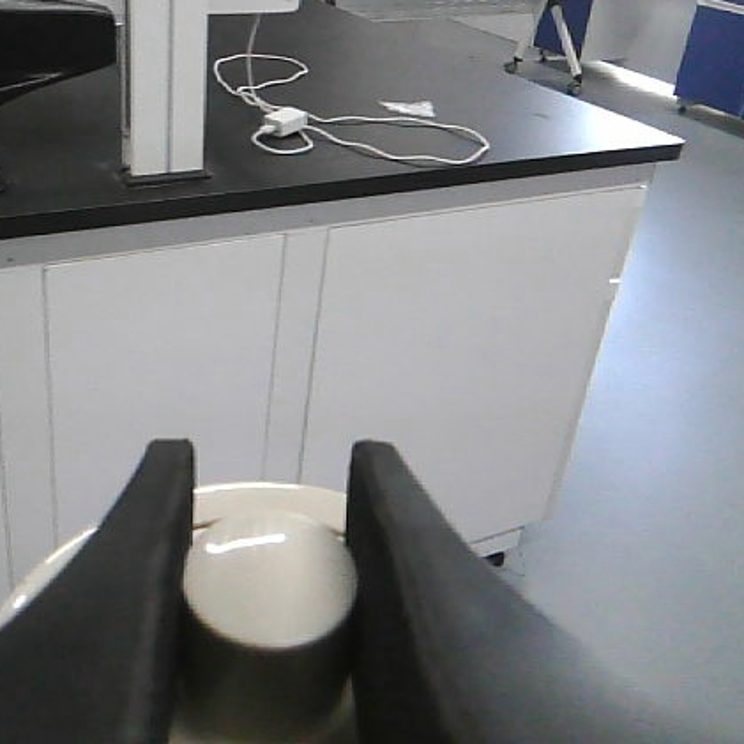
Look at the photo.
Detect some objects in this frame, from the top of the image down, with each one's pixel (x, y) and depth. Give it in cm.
- white paper: [421, 108], 131.3 cm
- white cabinet: [465, 341], 126.0 cm
- white cabinet: [179, 341], 105.0 cm

